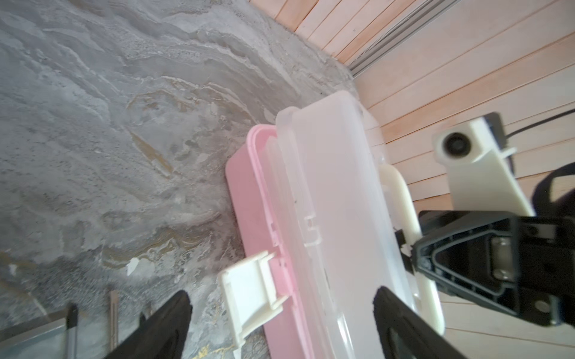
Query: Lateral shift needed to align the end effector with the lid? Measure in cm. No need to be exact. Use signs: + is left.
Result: -4
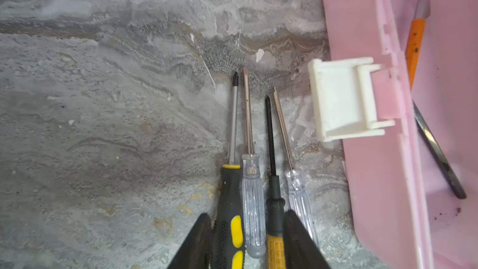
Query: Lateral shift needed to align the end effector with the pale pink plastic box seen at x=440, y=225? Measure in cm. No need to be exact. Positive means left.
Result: -20
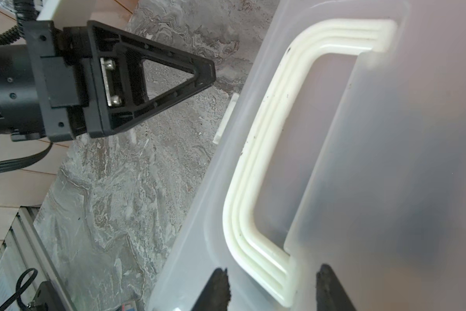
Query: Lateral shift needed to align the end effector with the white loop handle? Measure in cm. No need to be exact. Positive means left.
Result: -4
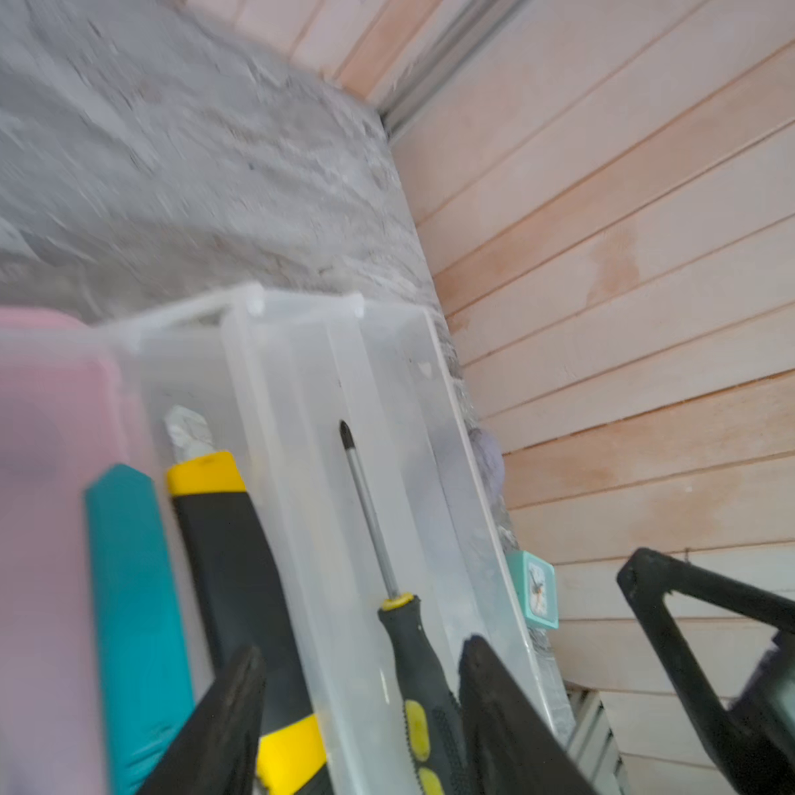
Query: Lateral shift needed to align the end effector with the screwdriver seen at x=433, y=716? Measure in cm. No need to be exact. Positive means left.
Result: -3
